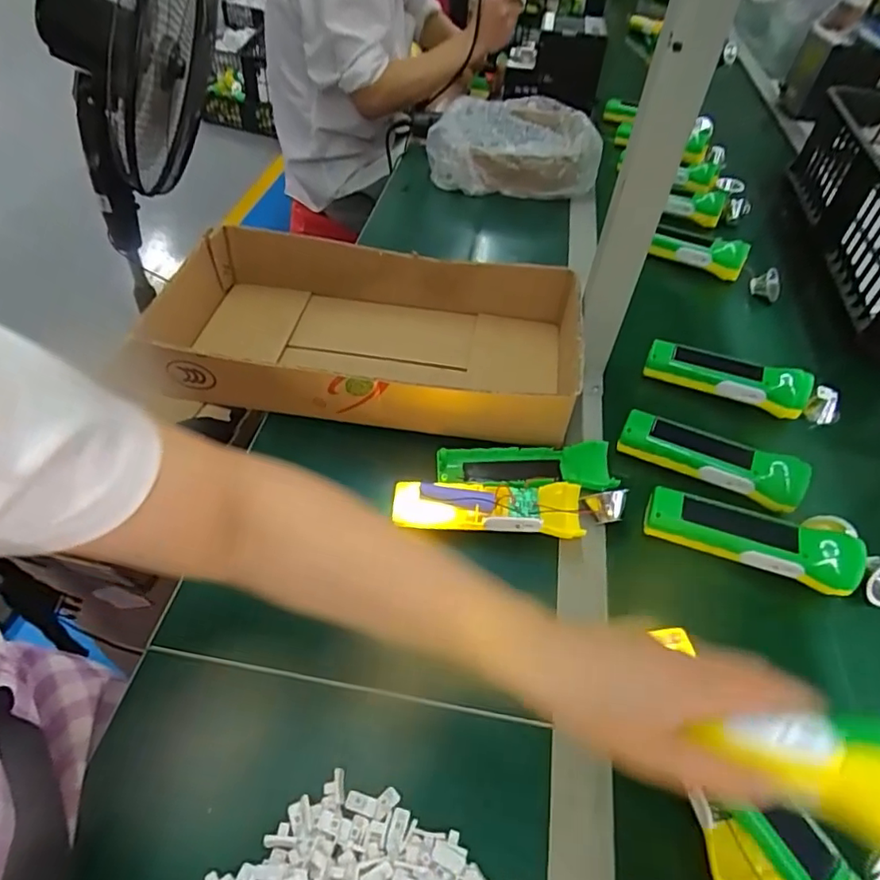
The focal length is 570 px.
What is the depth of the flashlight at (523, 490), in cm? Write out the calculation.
Opposite edges: (391, 504), (627, 490)
True span ≈ 21.3 cm
Apparent span = √((627 − 391)² + (504 − 490)²) = 236 px
Distance = focal length × true span ÷ apparent span = 570 × 21.3 ÷ 236 = 51.4 cm
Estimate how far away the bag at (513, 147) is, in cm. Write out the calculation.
Opposite edges: (425, 147), (602, 147)
True span ≈ 30.7 cm
Apparent span = 602 − 425 = 177 px
Distance = focal length × true span ÷ apparent span = 570 × 30.7 ÷ 177 = 98.9 cm
